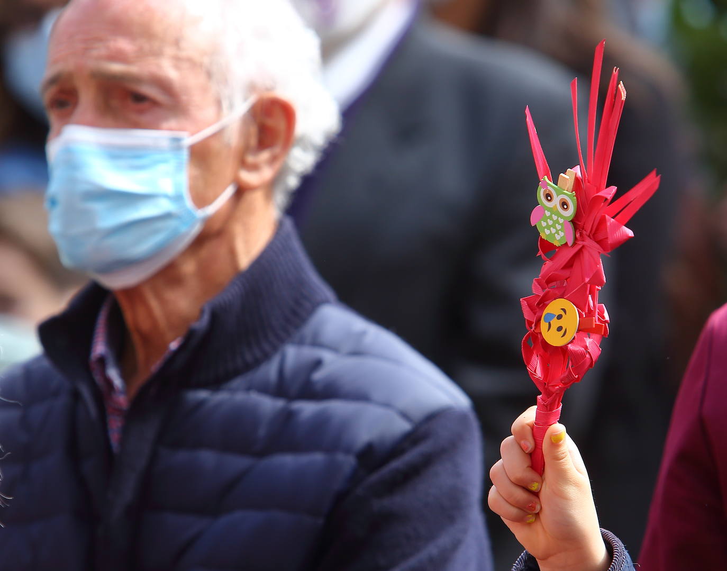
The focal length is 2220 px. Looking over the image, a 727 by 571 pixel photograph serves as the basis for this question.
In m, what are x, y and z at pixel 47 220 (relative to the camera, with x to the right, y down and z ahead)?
(-1.10, -0.23, 7.72)

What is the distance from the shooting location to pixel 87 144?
459 cm

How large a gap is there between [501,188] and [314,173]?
0.63m

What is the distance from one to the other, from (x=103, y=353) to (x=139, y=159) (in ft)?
1.48

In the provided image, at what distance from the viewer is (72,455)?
4.62 m

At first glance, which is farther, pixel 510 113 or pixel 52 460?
pixel 510 113

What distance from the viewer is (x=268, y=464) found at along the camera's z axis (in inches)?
170

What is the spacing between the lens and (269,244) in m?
4.78

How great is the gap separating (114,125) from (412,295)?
6.65ft

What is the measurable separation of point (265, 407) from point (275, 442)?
0.35 feet

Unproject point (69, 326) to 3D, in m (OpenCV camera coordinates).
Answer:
(-0.63, 0.09, 4.77)

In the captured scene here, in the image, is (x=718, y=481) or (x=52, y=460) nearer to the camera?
(x=718, y=481)

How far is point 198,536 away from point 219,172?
85 cm

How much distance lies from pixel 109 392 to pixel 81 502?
0.34 meters

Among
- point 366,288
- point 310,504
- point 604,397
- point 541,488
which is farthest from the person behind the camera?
point 604,397

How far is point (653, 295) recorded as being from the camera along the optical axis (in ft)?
25.8

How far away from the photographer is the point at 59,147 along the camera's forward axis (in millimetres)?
4633

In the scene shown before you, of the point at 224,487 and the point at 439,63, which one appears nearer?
the point at 224,487

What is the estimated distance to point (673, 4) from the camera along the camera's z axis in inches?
531

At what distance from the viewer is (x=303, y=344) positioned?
466 centimetres

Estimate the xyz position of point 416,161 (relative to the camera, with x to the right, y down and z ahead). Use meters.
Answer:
(0.16, -0.38, 6.76)

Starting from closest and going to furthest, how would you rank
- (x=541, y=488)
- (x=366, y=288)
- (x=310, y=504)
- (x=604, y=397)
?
(x=541, y=488) < (x=310, y=504) < (x=366, y=288) < (x=604, y=397)

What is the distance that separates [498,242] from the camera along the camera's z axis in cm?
655
